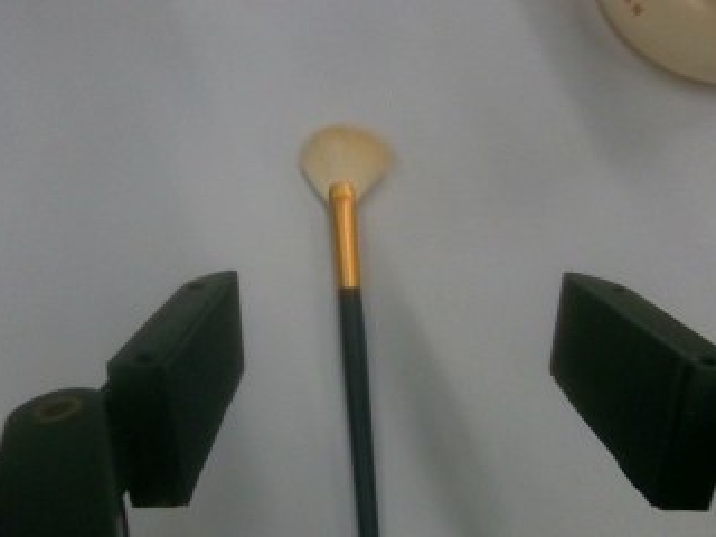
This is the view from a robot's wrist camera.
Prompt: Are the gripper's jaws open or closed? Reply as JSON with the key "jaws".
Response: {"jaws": "open"}

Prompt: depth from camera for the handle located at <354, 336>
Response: ~158 mm

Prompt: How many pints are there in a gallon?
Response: Eight

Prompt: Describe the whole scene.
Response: A slim brush with pale, fanned-out bristles lies on a plain, light grey surface. Dark gripper jaws come in from the left and right, with the brush between them. Part of a rounded, cream-coloured object shows in the top right corner.

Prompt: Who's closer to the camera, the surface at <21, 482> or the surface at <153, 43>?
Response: the surface at <21, 482>

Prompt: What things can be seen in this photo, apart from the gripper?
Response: A fan-shaped brush and part of a cream-coloured object

